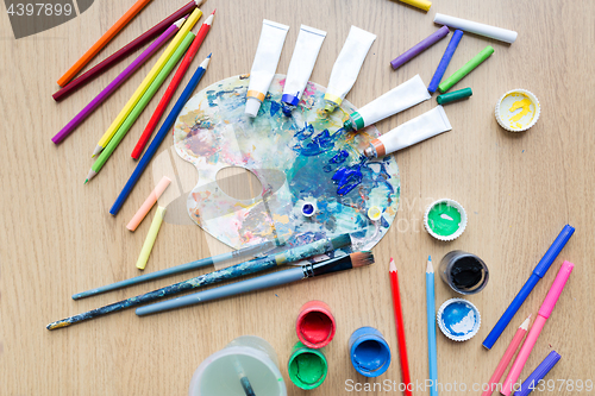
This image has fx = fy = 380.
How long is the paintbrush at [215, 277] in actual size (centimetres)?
29.5 centimetres
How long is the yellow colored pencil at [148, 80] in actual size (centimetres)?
17.4 centimetres
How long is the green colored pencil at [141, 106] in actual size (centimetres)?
17.7 centimetres
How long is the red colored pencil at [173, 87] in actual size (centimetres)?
16.2 centimetres
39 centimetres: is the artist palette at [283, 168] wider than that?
No
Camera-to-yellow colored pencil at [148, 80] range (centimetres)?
37.1 centimetres
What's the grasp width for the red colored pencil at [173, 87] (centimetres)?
0.8 centimetres
